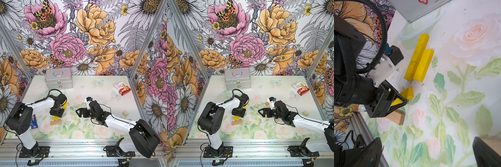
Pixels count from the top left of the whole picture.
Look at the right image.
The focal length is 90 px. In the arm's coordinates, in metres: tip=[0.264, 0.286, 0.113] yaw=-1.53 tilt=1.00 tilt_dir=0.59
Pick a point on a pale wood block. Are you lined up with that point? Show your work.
Pale wood block: pixel (397, 117)
Going straight down, the gripper lands at: (463, 132)
Gap right in the image ≈ -0.189 m
Gap up in the image ≈ 0.030 m
Image right, in the arm's axes = (cos(yaw), sin(yaw)) = (cos(-1.53), sin(-1.53)) = (0.041, -0.999)
Image up, in the arm's axes = (-sin(yaw), cos(yaw)) = (0.999, 0.041)
Move = gap right × image right + gap up × image up = -0.189 × (0.041, -0.999) + 0.030 × (0.999, 0.041) = (0.022, 0.190) m
New position = tip + move = (0.264, 0.286) + (0.022, 0.190) = (0.286, 0.476) m
Distance to move = √(0.022² + 0.190²) = 0.191 m
Lined up (within 0.02 m)? 0.191 ≥ 0.02, so no
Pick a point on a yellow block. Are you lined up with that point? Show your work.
Yellow block: pixel (407, 93)
Going straight down, the gripper lands at: (463, 132)
Gap right in the image ≈ -0.149 m
Gap up in the image ≈ 0.092 m
Image right, in the arm's axes = (cos(yaw), sin(yaw)) = (cos(-1.53), sin(-1.53)) = (0.041, -0.999)
Image up, in the arm's axes = (-sin(yaw), cos(yaw)) = (0.999, 0.041)
Move = gap right × image right + gap up × image up = -0.149 × (0.041, -0.999) + 0.092 × (0.999, 0.041) = (0.086, 0.153) m
New position = tip + move = (0.264, 0.286) + (0.086, 0.153) = (0.350, 0.439) m
Distance to move = √(0.086² + 0.153²) = 0.176 m
Lined up (within 0.02 m)? 0.176 ≥ 0.02, so no
